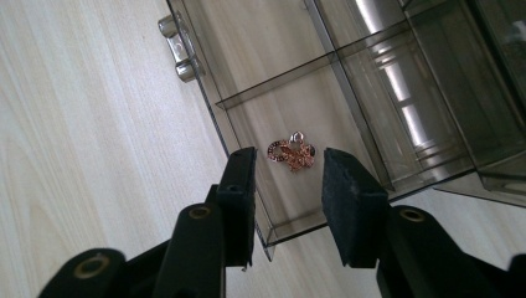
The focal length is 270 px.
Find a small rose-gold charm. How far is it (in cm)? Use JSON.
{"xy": [293, 153], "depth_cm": 14.8}
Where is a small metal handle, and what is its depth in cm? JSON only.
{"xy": [175, 49], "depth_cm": 15.6}
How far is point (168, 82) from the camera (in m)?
0.158
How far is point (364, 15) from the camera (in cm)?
14.7
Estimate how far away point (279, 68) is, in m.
0.151
